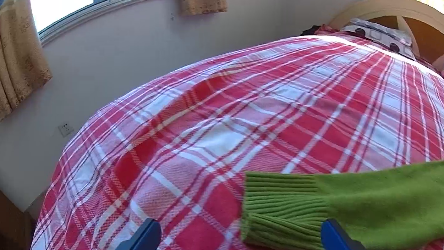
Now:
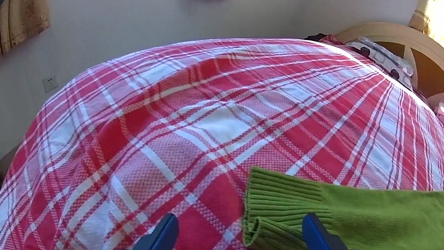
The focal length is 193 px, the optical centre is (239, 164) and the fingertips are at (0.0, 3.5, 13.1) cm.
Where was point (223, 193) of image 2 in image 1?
[221, 199]
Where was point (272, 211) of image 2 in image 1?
[267, 208]
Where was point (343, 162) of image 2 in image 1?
[342, 149]
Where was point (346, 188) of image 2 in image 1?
[346, 175]
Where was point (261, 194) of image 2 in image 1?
[256, 195]
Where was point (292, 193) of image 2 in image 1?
[286, 189]
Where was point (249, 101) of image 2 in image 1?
[243, 112]
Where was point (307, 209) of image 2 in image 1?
[301, 201]
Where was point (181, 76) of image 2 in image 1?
[178, 103]
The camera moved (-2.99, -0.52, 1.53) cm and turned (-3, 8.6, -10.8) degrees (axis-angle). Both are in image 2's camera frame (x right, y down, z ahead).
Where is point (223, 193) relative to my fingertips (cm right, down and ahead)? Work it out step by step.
Same point in image 1: (221, 199)
Lens distortion: small
Corrected for the turn = (221, 199) rotated by (3, -8.6, 10.8) degrees = (186, 183)
Disparity in x = 186 - 223 = -37 px
Pixels from centre = 186 - 239 = -53 px
Depth = (focal length * move right - pixels from centre * move ahead) / disparity = (193 * (-2.99) - (-53) * 1.53) / (-37) = (-577.07 - (-81.09)) / (-37) = -495.98 / (-37) = 13.4 cm
Right of the camera = (x - centre x) * depth / focal length = (223 - 239) * 13.4 / 193 = -1.1 cm
Down from the camera = (y - centre y) * depth / focal length = (193 - 164) * 13.4 / 193 = 2.0 cm
From the fingertips = (right, down, depth) - fingertips = (-1.1, 2.0, 13.4) - (0.0, 3.5, 13.1) = (-1.1, -1.5, 0.3) cm
Between the fingers? maybe
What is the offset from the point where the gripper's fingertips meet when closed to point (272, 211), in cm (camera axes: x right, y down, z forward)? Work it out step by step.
Same point in image 1: (267, 208)
Lens distortion: small
Corrected for the turn = (267, 208) rotated by (3, -8.6, 10.8) degrees = (230, 199)
Disparity in x = 230 - 272 = -42 px
Pixels from centre = 230 - 239 = -9 px
Depth = (focal length * move right - pixels from centre * move ahead) / disparity = (193 * (-2.99) - (-9) * 1.53) / (-42) = (-577.07 - (-13.77)) / (-42) = -563.3 / (-42) = 13.4 cm
Right of the camera = (x - centre x) * depth / focal length = (272 - 239) * 13.4 / 193 = 2.3 cm
Down from the camera = (y - centre y) * depth / focal length = (211 - 164) * 13.4 / 193 = 3.3 cm
From the fingertips = (right, down, depth) - fingertips = (2.3, 3.3, 13.4) - (0.0, 3.5, 13.1) = (2.3, -0.2, 0.3) cm
Between the fingers? maybe
